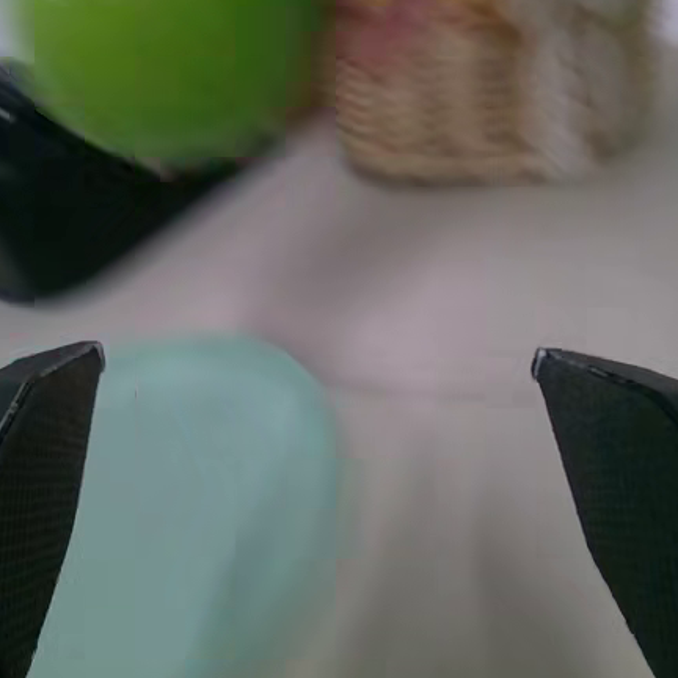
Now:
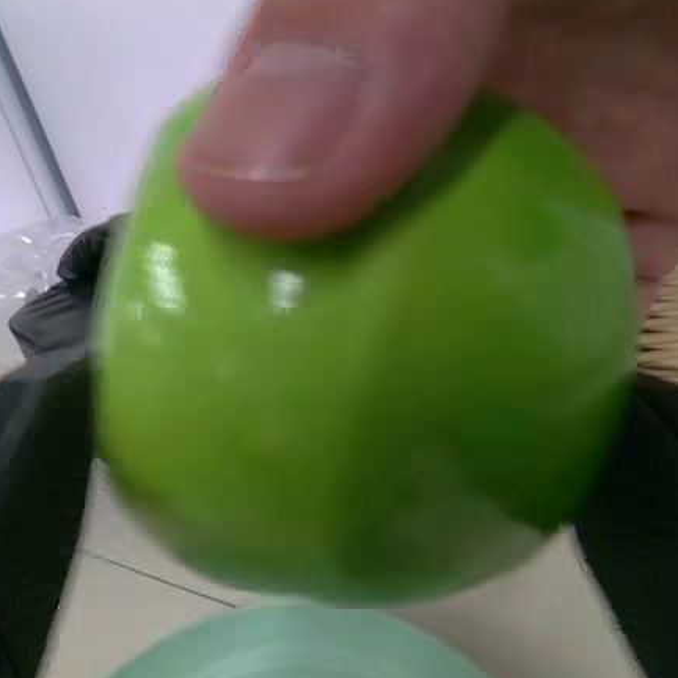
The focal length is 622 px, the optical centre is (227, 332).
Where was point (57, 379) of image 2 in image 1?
on the gripper
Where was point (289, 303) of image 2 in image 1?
out of view
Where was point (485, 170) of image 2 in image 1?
out of view
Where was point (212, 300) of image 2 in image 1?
out of view
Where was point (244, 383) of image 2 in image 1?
out of view
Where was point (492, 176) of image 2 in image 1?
out of view
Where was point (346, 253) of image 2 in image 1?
out of view
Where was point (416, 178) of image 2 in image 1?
out of view
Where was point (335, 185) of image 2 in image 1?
out of view
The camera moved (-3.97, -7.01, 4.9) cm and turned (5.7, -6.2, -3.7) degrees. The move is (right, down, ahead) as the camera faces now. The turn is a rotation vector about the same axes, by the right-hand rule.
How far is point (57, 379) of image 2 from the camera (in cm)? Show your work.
In image 1: it moves with the camera, so can't triangulate
Depth by eye: about 8.0 cm
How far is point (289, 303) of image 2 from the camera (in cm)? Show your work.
In image 1: out of view, so can't triangulate
Depth by eye: about 6.1 cm
